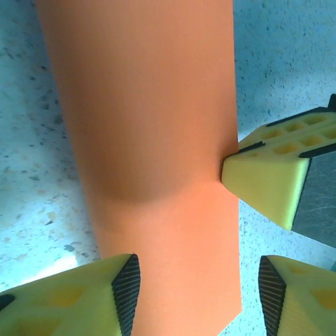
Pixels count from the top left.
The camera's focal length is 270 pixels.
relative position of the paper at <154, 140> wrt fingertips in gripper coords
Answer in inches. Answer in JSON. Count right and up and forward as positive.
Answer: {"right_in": -0.7, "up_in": 1.3, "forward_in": 1.3}
